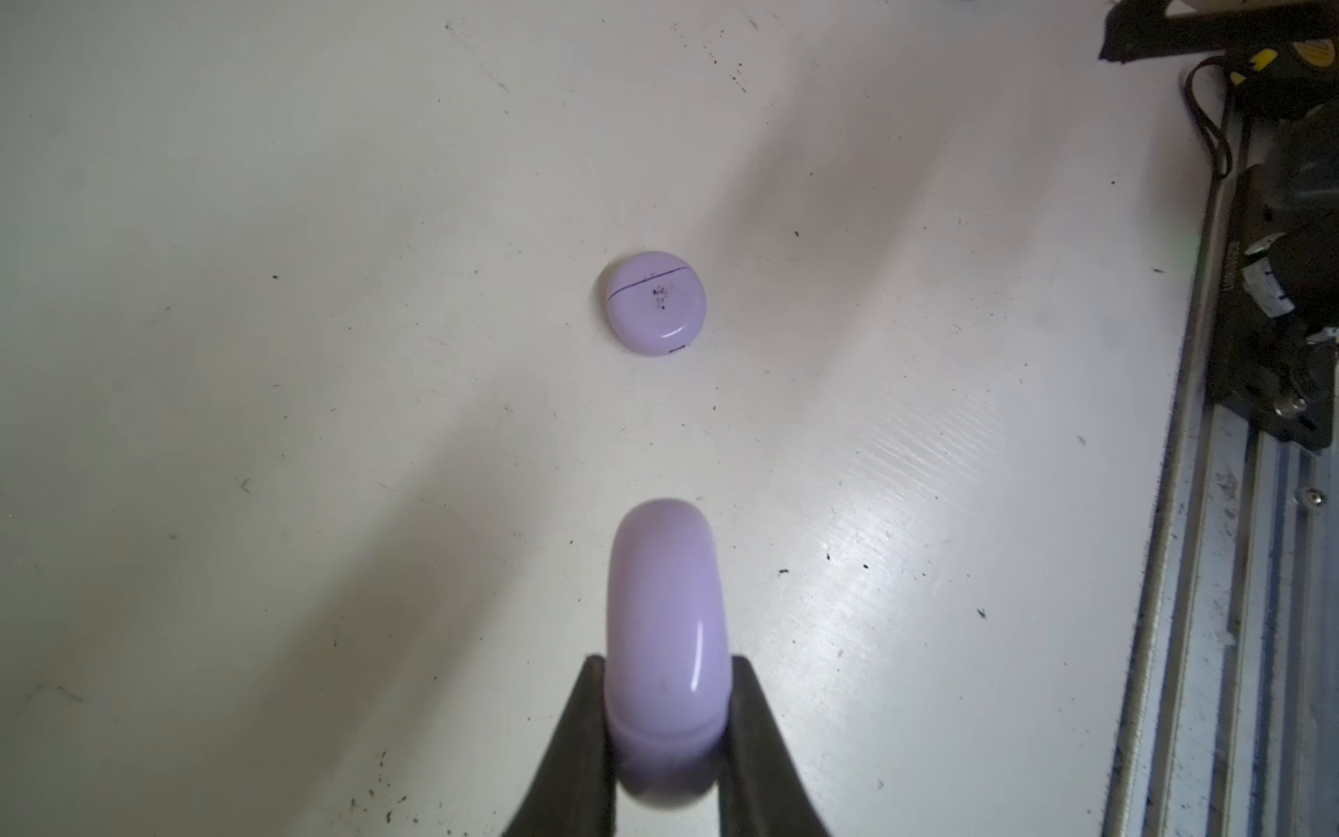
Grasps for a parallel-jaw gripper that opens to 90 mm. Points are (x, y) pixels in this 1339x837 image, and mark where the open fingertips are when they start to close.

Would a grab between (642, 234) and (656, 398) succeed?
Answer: Yes

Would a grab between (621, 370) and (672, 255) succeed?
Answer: Yes

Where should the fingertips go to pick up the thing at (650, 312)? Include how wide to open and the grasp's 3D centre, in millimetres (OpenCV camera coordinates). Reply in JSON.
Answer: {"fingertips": [[587, 294], [720, 330]], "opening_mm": 70, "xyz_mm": [-7, -49, 238]}

